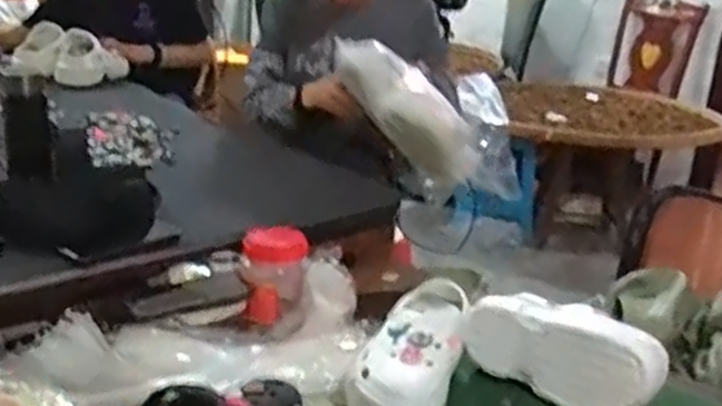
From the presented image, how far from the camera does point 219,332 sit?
40.29 inches

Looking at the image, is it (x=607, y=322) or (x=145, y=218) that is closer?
(x=607, y=322)

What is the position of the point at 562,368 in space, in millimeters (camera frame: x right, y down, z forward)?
(227, 187, 932)

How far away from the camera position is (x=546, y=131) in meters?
2.83

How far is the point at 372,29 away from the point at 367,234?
1.611 feet

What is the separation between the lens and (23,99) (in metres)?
1.15

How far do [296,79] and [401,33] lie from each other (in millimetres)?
228

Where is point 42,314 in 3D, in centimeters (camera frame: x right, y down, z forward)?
(-39.0, 13.6, 99.8)

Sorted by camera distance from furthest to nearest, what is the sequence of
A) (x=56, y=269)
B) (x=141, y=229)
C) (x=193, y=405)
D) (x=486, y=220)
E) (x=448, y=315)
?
1. (x=486, y=220)
2. (x=141, y=229)
3. (x=56, y=269)
4. (x=448, y=315)
5. (x=193, y=405)

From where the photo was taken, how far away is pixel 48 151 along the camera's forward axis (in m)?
1.19

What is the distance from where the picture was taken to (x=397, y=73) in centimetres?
140.9

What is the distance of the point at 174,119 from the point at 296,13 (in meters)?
0.32

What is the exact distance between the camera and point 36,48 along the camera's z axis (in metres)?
1.91

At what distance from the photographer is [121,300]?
1050 mm

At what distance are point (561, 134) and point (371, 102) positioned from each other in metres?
1.49

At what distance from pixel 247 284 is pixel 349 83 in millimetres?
530

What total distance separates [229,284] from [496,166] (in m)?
1.91

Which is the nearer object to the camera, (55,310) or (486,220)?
(55,310)

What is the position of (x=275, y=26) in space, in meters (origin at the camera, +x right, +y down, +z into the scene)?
(-0.172, -0.354, 1.655)

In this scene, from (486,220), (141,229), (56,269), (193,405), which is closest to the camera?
(193,405)

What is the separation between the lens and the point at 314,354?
98.4cm

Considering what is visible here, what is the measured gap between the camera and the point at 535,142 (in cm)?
281.8

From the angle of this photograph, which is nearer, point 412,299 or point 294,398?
point 294,398
